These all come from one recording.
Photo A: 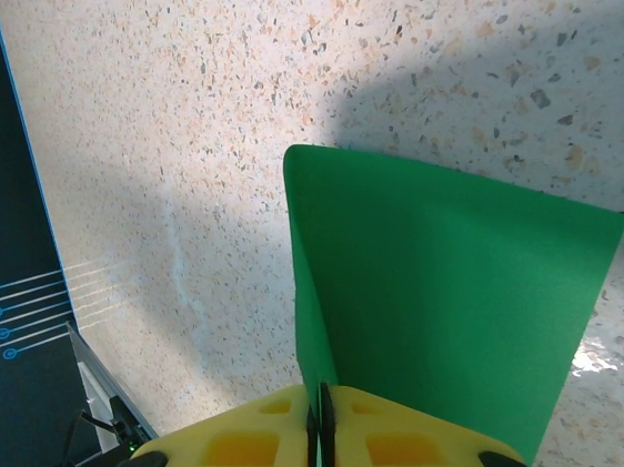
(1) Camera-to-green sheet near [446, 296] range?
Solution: 0.129 m
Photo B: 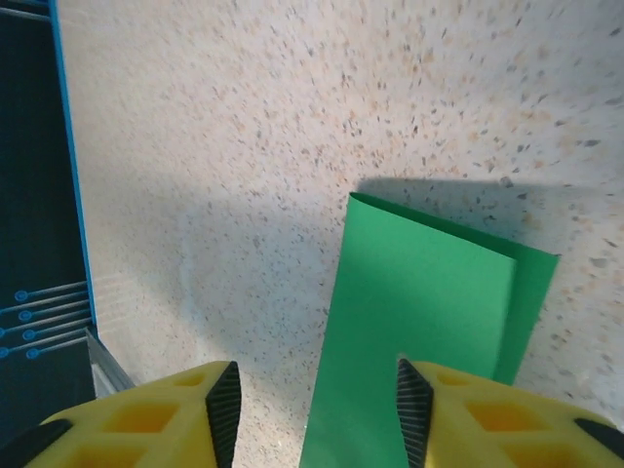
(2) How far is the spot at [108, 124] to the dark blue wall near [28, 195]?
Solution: 0.281 m
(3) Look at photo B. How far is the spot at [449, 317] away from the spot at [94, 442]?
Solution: 0.129 m
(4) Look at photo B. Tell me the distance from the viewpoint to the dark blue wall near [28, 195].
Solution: 0.608 m
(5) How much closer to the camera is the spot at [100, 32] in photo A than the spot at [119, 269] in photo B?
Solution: 0.217 m
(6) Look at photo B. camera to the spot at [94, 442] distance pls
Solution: 0.058 m
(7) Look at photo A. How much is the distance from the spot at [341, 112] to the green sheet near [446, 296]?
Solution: 0.069 m
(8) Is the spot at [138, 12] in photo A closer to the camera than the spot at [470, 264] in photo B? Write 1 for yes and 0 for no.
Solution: 0
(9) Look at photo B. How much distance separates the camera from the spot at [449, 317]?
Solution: 0.152 m
